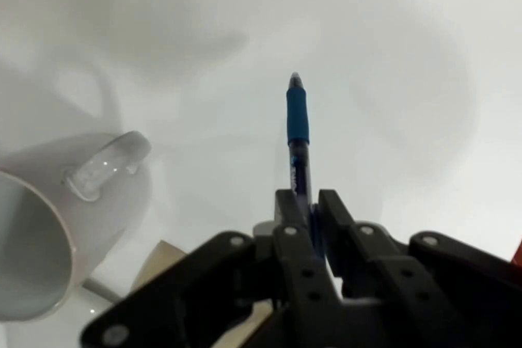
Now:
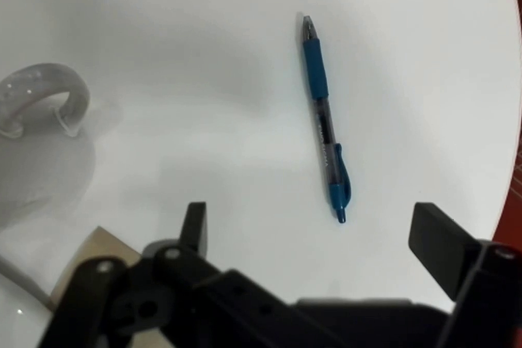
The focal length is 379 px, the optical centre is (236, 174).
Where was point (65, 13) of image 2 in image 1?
[110, 52]
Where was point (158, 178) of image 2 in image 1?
[210, 195]
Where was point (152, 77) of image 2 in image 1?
[196, 104]
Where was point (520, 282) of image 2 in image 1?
on the gripper
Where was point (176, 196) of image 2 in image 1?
[228, 209]
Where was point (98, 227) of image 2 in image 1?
[161, 241]
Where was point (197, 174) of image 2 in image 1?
[246, 189]
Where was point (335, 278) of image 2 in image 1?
hidden
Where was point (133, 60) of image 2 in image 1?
[177, 90]
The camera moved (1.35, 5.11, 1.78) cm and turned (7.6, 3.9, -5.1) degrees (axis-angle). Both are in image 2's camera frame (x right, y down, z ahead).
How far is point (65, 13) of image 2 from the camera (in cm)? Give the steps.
In image 1: (110, 52)
Lens distortion: small
Corrected for the turn = (110, 52) rotated by (-7.6, -3.9, 5.1) degrees = (95, 92)
Parallax in y = 92 - 13 = 79 px
Pixels from centre = 92 - 174 = -82 px
Depth = (focal length × move down - pixels from centre × move ahead) / parallax = (379 × 5.11 - (-82) × 1.78) / 79 = (1936.69 - (-145.96)) / 79 = 2082.65 / 79 = 26.4 cm
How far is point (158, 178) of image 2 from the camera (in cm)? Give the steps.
In image 1: (210, 195)
Lens distortion: small
Corrected for the turn = (210, 195) rotated by (-7.6, -3.9, 5.1) degrees = (179, 243)
Parallax in y = 243 - 178 = 65 px
Pixels from centre = 243 - 174 = 69 px
Depth = (focal length × move down - pixels from centre × move ahead) / parallax = (379 × 5.11 - 69 × 1.78) / 65 = (1936.69 - 122.82) / 65 = 1813.87 / 65 = 27.9 cm
